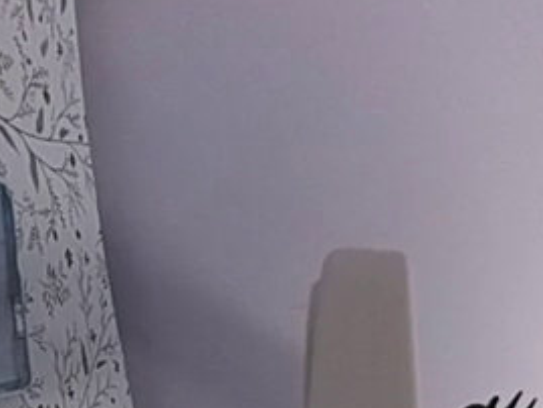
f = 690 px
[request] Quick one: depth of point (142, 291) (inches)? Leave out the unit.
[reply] 29.5
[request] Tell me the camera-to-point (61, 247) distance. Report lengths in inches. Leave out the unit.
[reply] 23.3
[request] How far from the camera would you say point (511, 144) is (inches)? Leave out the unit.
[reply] 28.7
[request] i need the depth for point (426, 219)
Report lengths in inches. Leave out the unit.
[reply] 28.9
